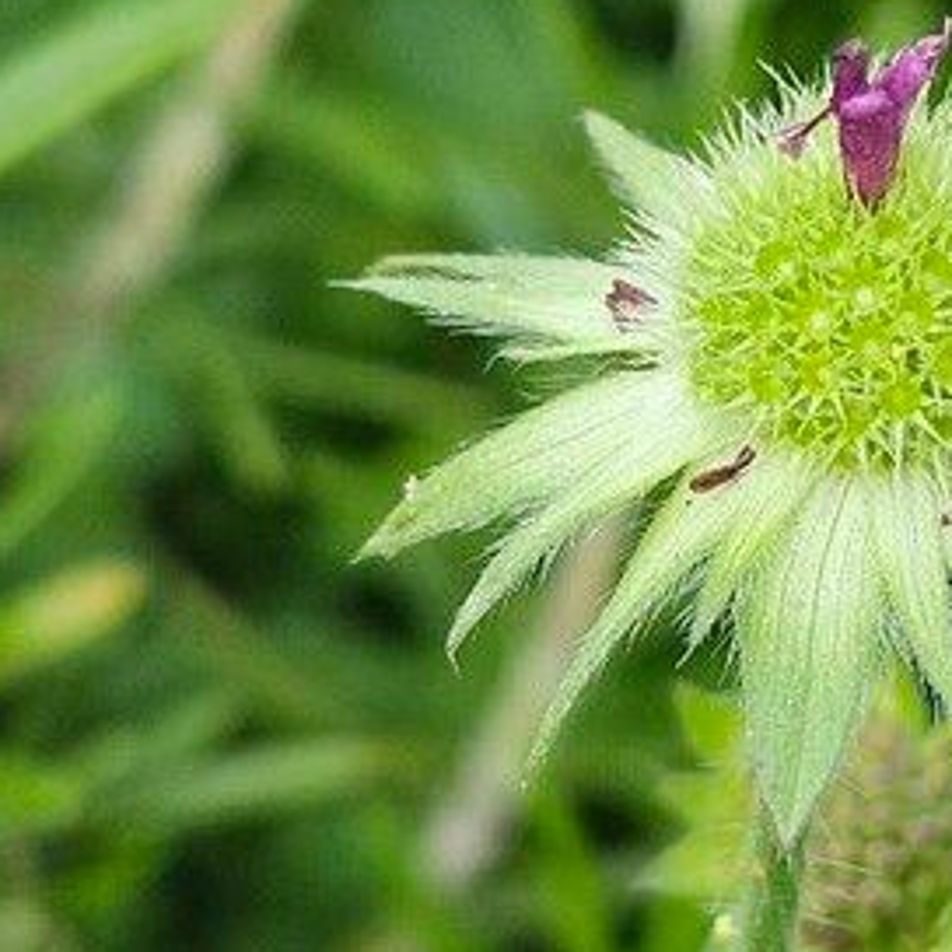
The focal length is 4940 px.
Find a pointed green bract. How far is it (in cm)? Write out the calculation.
Position in the image: (810, 652)
Endpoints: (782, 841), (838, 481)
Size in the image = sqrt((838 - 782)^2 + (841 - 481)^2) = 364 px
Actual size: about 1.1 cm
Distance from the camera = focal length * actual size / size in the image = 4940 * 1.1 / 364 = 14.9 cm
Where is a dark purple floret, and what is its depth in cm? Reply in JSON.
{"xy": [873, 110], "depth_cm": 16.1}
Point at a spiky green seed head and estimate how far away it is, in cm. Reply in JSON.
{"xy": [862, 428], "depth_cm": 16.4}
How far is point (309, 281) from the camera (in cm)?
30.5
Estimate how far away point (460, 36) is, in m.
0.317
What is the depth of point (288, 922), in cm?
29.8
